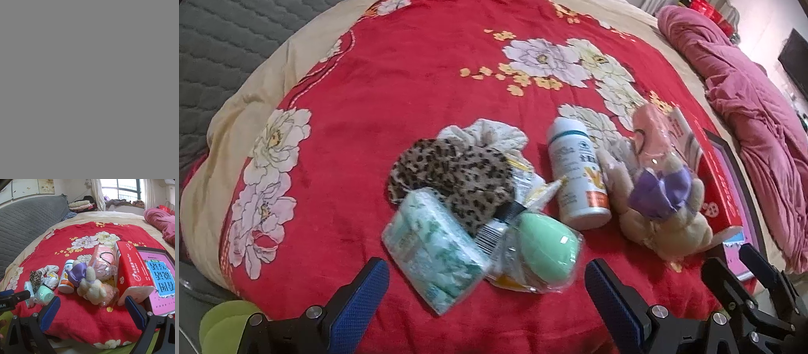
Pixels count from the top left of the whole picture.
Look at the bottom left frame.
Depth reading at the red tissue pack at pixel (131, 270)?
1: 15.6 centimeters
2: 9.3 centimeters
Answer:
1
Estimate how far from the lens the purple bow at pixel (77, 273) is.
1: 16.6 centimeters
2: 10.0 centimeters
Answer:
1
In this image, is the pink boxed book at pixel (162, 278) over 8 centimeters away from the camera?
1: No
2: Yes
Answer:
2
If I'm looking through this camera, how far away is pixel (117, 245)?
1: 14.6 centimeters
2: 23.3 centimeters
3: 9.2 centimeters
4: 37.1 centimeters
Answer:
2
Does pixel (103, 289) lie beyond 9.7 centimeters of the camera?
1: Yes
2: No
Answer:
1
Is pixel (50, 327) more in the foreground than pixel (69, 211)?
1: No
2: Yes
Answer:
2
